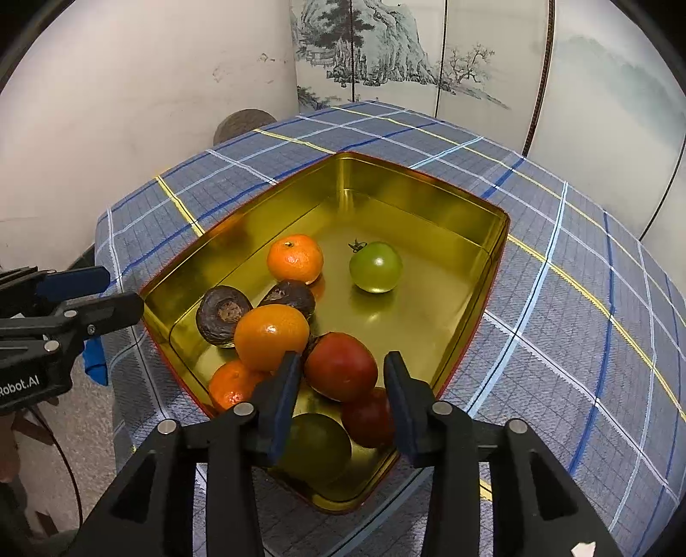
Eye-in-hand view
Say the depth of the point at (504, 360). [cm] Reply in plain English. The photo places the point at (504, 360) at a depth of 15.5 cm.
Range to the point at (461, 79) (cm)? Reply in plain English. The distance from the camera to the point at (461, 79) is 68.3 cm.
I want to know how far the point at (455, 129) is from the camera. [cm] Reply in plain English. In this image, the depth of the point at (455, 129) is roughly 45.6 cm.
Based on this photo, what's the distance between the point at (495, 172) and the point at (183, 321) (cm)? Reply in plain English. The segment joining the point at (495, 172) and the point at (183, 321) has a length of 44.5 cm.
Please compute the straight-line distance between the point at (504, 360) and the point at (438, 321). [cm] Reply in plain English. From the point at (504, 360) to the point at (438, 321) it is 5.8 cm.
